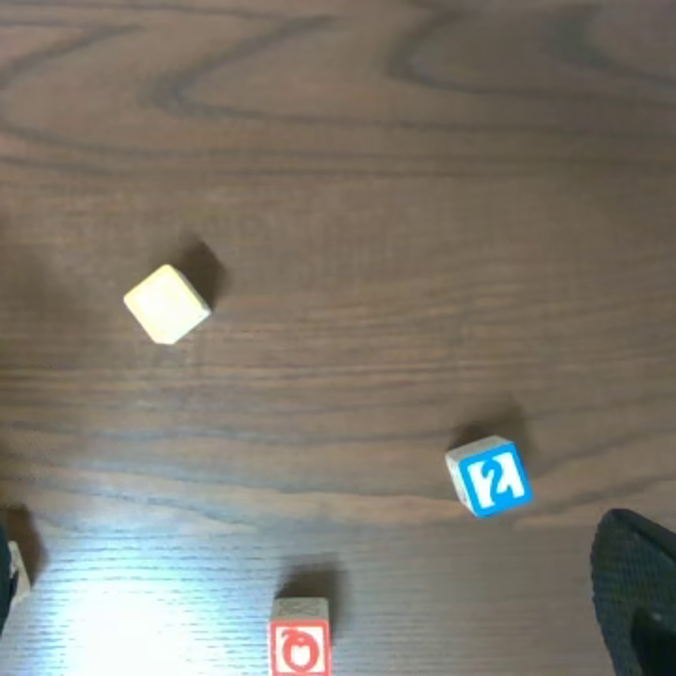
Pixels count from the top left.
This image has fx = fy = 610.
<question>When the red-bordered white cube near (301, 631) is spotted after the block near (483, 462) during a straight side-to-side glance across the photo, toward which side, left or right, is the glance moving?</question>
<answer>left</answer>
<question>Which side edge of the image does the block near (483, 462) manage to be nearer to than the red-bordered white cube near (301, 631), right or left?</question>
<answer>right</answer>
<question>Cropping in from just one edge, from which edge, bottom or top, would the red-bordered white cube near (301, 631) survive longer than the block near (483, 462)?</question>
<answer>top</answer>
